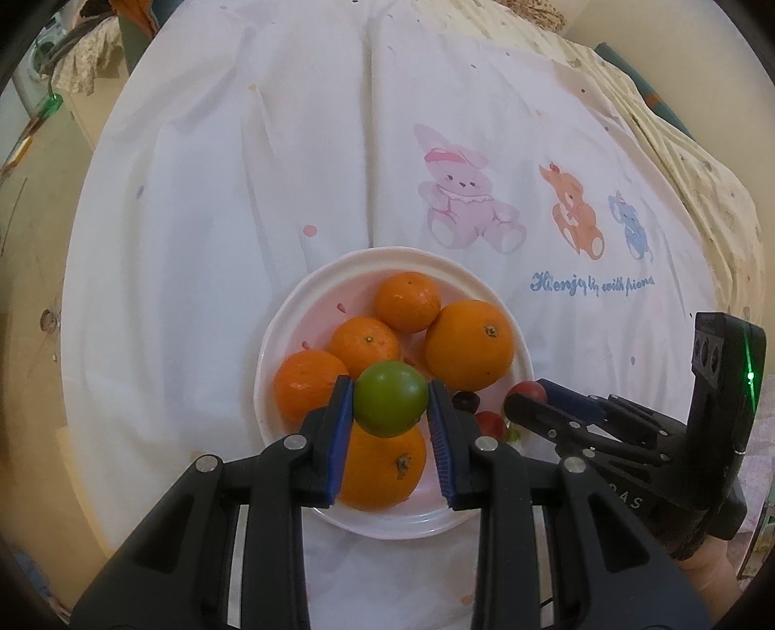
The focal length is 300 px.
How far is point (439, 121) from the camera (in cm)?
29.2
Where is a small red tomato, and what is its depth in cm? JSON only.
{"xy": [531, 390], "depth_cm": 17.5}
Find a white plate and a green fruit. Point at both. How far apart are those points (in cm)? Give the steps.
White plate: at (337, 291), depth ≈ 19.3 cm
Green fruit: at (391, 392), depth ≈ 11.0 cm
Offset across the image ≈ 5.5 cm
Depth offset = 19.3 - 11.0 = 8.3 cm
Straight-line distance = √(offset across the image² + depth offset²) = √(5.5² + 8.3²) = 10.0 cm
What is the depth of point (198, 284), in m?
0.166
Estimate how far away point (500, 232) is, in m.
0.266
